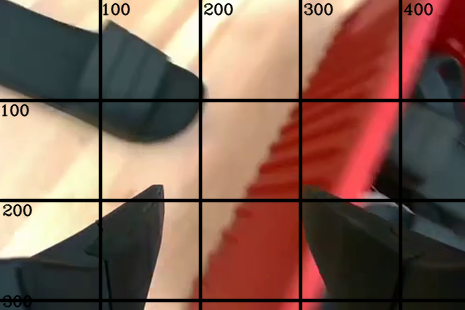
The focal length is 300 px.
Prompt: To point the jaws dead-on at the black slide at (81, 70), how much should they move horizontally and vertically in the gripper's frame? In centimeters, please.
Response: left: 13.8 cm / up: 2.1 cm

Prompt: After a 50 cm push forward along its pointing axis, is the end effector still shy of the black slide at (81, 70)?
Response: no

